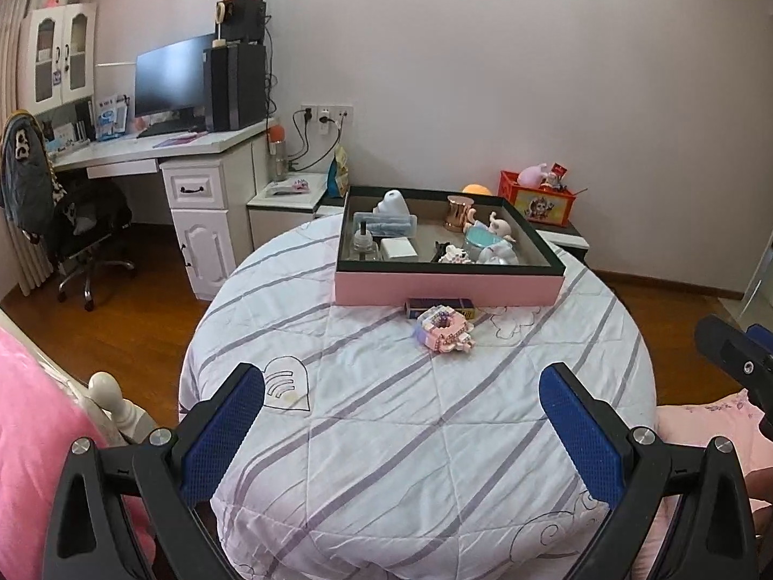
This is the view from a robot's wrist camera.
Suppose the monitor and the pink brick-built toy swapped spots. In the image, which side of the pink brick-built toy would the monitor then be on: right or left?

right

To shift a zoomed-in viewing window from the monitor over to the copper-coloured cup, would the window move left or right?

right

